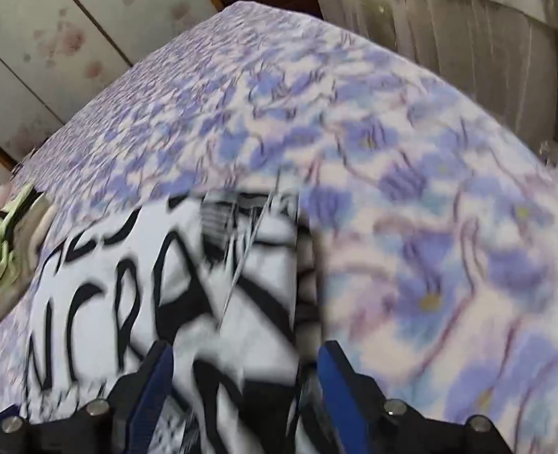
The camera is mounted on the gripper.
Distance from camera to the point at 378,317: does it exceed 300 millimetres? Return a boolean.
false
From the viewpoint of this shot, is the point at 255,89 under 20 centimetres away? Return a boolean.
false
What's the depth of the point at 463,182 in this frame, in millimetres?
About 218 millimetres from the camera.
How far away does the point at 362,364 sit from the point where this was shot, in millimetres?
Roughly 174 millimetres from the viewpoint.
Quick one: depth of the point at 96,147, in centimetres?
Roughly 67.8 centimetres.
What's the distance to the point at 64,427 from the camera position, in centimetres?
5.6 centimetres, roughly.
